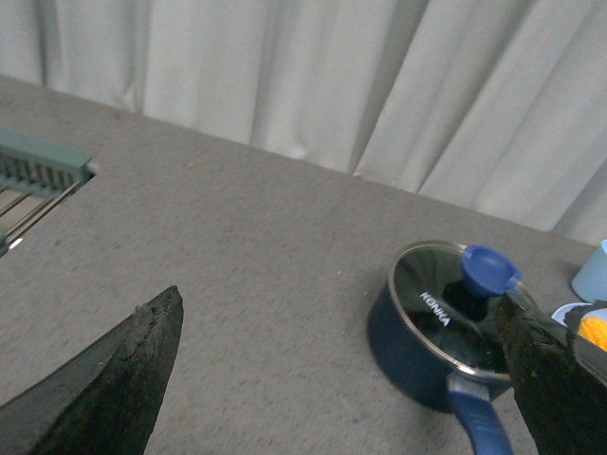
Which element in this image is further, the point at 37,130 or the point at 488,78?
the point at 37,130

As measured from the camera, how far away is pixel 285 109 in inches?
25.42

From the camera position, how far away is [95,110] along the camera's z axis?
0.662 m

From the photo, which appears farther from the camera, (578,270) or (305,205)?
(578,270)

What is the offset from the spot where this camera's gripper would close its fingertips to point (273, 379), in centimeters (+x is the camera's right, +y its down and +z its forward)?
(-3.9, 12.3, 26.4)

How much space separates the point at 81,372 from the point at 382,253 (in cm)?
50.5

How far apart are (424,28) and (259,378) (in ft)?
1.625

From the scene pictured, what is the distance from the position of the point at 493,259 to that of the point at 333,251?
8.41 inches

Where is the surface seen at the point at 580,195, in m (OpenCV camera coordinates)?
(0.505, -0.068, 0.682)

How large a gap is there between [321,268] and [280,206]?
0.133 metres

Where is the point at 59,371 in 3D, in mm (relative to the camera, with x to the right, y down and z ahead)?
(-44, 25, 68)

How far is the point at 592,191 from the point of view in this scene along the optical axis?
2.202ft

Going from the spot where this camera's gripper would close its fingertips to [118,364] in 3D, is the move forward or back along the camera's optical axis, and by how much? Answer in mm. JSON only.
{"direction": "back", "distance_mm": 31}

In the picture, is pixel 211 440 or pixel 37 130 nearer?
pixel 211 440

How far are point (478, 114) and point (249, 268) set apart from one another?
0.419 m

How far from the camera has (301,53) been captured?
1.918 feet

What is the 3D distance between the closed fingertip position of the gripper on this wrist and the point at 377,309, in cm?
31.7

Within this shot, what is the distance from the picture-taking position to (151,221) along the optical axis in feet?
1.608

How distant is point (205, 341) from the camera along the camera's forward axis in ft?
1.243

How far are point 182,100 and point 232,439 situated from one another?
55.1 centimetres

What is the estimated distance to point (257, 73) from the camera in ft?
2.000

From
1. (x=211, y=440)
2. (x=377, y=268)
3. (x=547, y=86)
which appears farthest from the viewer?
(x=547, y=86)

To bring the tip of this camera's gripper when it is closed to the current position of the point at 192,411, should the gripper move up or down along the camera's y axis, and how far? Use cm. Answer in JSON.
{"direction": "down", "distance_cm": 13.7}

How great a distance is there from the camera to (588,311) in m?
0.518

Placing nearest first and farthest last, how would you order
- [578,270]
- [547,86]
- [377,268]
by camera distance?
[377,268] < [547,86] < [578,270]

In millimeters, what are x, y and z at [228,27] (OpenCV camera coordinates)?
(-114, -313, 570)

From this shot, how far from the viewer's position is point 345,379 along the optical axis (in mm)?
384
